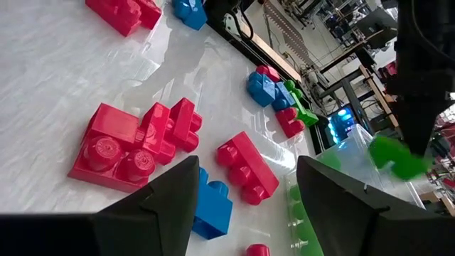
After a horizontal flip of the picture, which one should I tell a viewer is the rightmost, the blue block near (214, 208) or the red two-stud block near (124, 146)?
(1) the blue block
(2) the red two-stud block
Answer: 2
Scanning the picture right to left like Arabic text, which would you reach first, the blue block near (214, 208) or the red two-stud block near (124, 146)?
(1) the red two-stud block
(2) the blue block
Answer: 2
